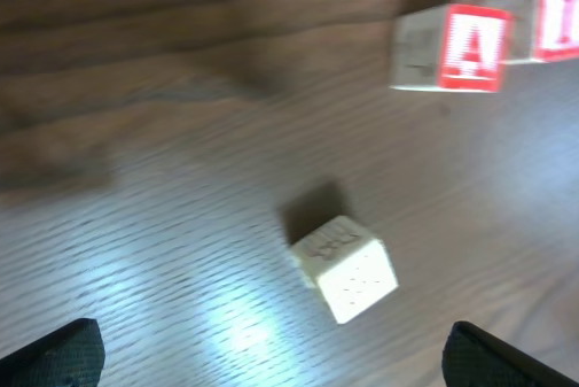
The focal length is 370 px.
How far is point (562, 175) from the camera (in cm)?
22.7
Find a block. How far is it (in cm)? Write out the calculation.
Location: (342, 257)
Endpoints: (321, 228), (371, 304)
Apparent size = √((371 - 321)² + (304 - 228)²) = 91 px
Actual size ≈ 3.9 cm
Distance = focal length · actual size / apparent size = 370 · 3.9 / 91 = 15.9 cm
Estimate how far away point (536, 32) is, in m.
0.150
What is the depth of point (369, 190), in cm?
18.1
